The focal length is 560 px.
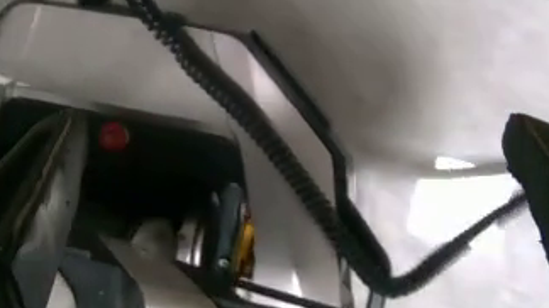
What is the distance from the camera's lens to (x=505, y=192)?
0.774m

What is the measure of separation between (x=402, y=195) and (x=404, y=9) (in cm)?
26.4

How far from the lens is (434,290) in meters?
0.847

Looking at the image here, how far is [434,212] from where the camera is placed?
31.81 inches

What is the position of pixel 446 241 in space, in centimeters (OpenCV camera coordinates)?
(25.0, 12.7, 82.0)

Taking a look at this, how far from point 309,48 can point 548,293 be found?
1.602 ft

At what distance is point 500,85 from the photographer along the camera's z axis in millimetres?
728

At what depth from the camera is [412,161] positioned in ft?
2.581

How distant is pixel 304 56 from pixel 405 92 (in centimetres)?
14.4

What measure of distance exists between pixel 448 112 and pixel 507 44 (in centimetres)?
11.2

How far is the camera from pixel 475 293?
32.72 inches

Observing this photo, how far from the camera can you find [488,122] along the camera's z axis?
0.751 meters

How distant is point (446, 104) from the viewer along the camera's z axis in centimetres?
74.3

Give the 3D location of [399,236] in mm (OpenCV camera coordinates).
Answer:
(184, 122, 832)

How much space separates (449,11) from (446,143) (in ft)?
0.586

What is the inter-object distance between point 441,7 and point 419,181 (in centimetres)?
24.5

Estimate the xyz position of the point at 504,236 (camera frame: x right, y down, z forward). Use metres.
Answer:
(0.325, 0.116, 0.797)

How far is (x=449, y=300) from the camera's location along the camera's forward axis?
846 millimetres
